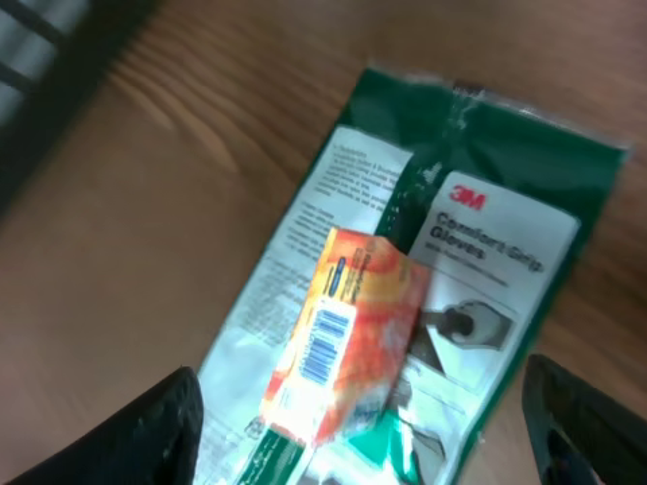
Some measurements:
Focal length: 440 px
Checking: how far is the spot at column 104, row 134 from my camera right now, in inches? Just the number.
12.4
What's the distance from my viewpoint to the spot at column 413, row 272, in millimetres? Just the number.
174
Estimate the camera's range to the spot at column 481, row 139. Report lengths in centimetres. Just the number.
21.0
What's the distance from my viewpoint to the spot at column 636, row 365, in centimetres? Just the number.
16.8
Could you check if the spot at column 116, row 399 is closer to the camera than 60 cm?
Yes
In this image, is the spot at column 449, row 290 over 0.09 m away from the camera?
Yes
